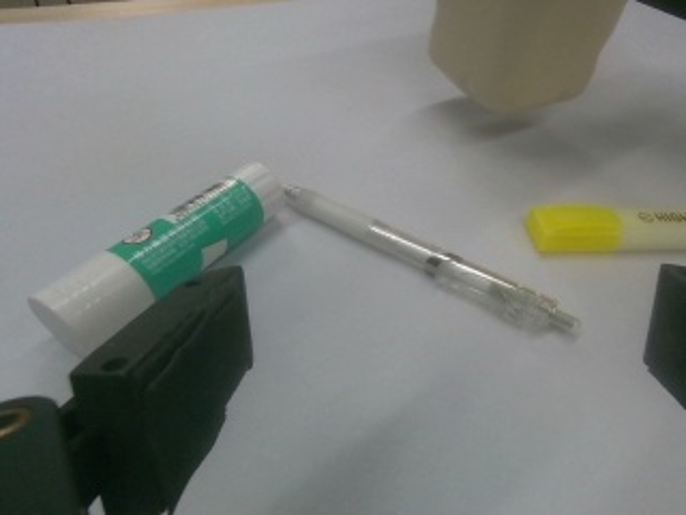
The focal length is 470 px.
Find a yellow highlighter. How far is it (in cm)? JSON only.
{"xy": [637, 228], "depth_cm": 22.1}
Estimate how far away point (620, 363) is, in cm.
17.9
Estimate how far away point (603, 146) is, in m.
0.30
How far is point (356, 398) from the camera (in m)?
0.16
